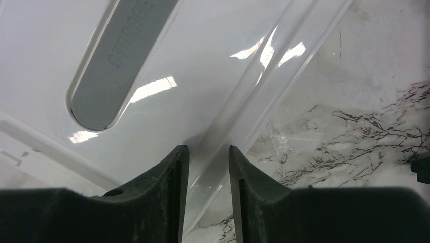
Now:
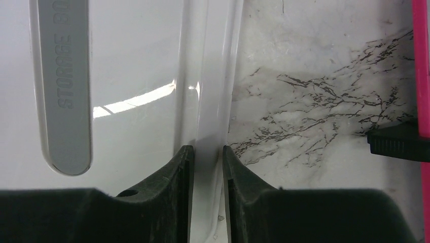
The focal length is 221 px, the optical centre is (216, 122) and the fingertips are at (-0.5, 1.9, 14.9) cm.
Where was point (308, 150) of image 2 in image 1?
[355, 176]
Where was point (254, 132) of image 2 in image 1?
[309, 161]
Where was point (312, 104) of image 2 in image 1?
[362, 136]
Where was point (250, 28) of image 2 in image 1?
[311, 70]
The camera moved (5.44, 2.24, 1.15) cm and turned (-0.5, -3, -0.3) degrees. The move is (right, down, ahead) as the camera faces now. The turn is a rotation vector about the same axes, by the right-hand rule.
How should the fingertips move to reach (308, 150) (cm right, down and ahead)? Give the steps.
Same point in image 1: (355, 176)
Lens distortion: small
Corrected for the turn = (355, 176) rotated by (0.5, 3, 0.3) degrees = (371, 177)
Shift in x = 371 - 308 = 63 px
Pixels from centre = 371 - 216 = 155 px
Depth = (focal length · move right - pixels from centre · move ahead) / shift = (221 · 5.44 - 155 · 1.15) / 63 = (1202.24 - 178.25) / 63 = 1023.99 / 63 = 16.3 cm
Right of the camera = (x - centre x) · depth / focal length = (308 - 216) · 16.3 / 221 = 6.8 cm
Down from the camera = (y - centre y) · depth / focal length = (150 - 122) · 16.3 / 221 = 2.1 cm
From the fingertips = (right, down, depth) - fingertips = (6.8, 2.1, 16.3) - (-0.5, 1.9, 14.9) = (7.3, 0.2, 1.4) cm
Between the fingers? no
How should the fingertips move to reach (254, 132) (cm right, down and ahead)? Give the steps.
Same point in image 1: (309, 161)
Lens distortion: small
Corrected for the turn = (309, 161) rotated by (0.5, 3, 0.3) degrees = (323, 160)
Shift in x = 323 - 254 = 69 px
Pixels from centre = 323 - 216 = 107 px
Depth = (focal length · move right - pixels from centre · move ahead) / shift = (221 · 5.44 - 107 · 1.15) / 69 = (1202.24 - 123.05) / 69 = 1079.19 / 69 = 15.6 cm
Right of the camera = (x - centre x) · depth / focal length = (254 - 216) · 15.6 / 221 = 2.7 cm
Down from the camera = (y - centre y) · depth / focal length = (132 - 122) · 15.6 / 221 = 0.7 cm
From the fingertips = (right, down, depth) - fingertips = (2.7, 0.7, 15.6) - (-0.5, 1.9, 14.9) = (3.2, -1.2, 0.7) cm
Between the fingers? maybe
